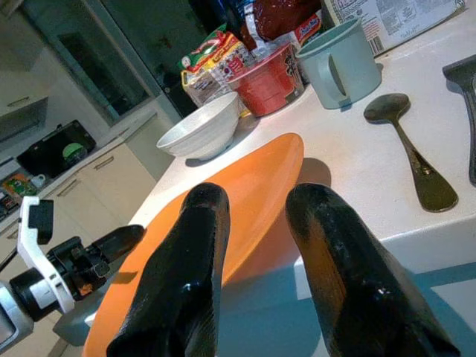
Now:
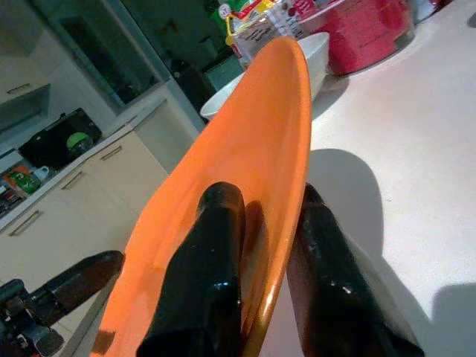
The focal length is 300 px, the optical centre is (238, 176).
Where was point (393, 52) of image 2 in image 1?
[285, 104]
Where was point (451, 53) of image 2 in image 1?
[304, 114]
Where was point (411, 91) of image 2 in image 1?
[276, 138]
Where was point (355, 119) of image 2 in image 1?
[245, 154]
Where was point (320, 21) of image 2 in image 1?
[237, 83]
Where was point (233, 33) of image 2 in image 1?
[186, 84]
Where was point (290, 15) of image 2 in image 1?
[226, 73]
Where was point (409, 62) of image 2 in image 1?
[289, 115]
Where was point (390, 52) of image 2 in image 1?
[284, 105]
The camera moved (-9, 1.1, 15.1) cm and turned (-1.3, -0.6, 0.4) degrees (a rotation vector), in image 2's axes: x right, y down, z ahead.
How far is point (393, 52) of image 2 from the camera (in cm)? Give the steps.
Match in image 1: (285, 104)
Lens distortion: small
Without the rotation = (285, 104) rotated by (1.3, 0.6, -0.4) degrees = (288, 96)
Parallax in x = 288 - 393 = -105 px
Pixels from centre = 288 - 238 = 50 px
Depth = (focal length · move right - pixels from centre · move ahead) / parallax = (300 · (-9) - 50 · 15.1) / (-105) = (-2700 - 755) / (-105) = -3455 / (-105) = 32.9 cm
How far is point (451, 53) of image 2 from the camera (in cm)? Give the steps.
Match in image 1: (304, 114)
Lens distortion: small
Without the rotation = (304, 114) rotated by (1.3, 0.6, -0.4) degrees = (307, 106)
Parallax in x = 307 - 451 = -144 px
Pixels from centre = 307 - 238 = 69 px
Depth = (focal length · move right - pixels from centre · move ahead) / parallax = (300 · (-9) - 69 · 15.1) / (-144) = (-2700 - 1041.9) / (-144) = -3741.9 / (-144) = 26.0 cm
